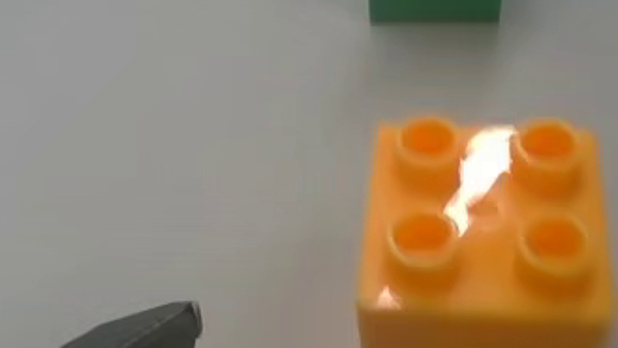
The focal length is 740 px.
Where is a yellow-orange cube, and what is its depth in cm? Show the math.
Pixel: (485, 275)
Edge pixels: (360, 273), (613, 281)
Apparent size = sqrt((613 - 360)^2 + (281 - 273)^2) = 253 px
Physical size ≈ 3.1 cm
Distance from the camera = focal length * physical size / apparent size = 740 * 3.1 / 253 = 9.1 cm
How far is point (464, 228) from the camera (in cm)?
9.7
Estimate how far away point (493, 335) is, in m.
0.093
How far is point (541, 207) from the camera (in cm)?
9.8
